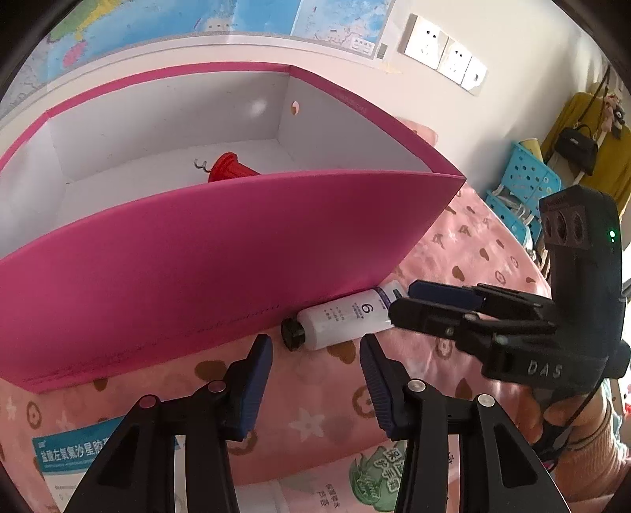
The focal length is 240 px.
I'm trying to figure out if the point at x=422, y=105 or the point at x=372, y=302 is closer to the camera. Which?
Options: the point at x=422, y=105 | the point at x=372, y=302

the point at x=372, y=302

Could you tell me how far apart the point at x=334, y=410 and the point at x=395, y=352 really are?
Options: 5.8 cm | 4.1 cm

5.8 cm

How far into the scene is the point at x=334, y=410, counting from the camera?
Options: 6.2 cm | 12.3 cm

12.3 cm

